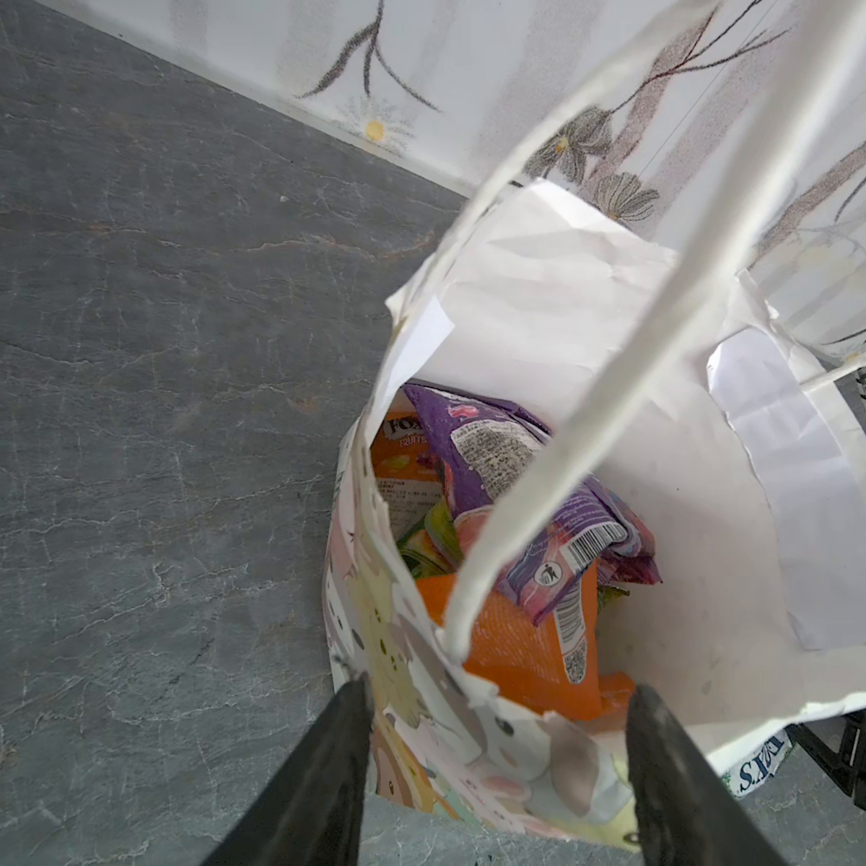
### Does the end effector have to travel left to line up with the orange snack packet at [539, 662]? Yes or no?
No.

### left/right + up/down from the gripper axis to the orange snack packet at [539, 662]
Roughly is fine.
Right by 2 cm, down by 8 cm.

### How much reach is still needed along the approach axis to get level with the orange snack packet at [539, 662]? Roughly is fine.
Approximately 8 cm.

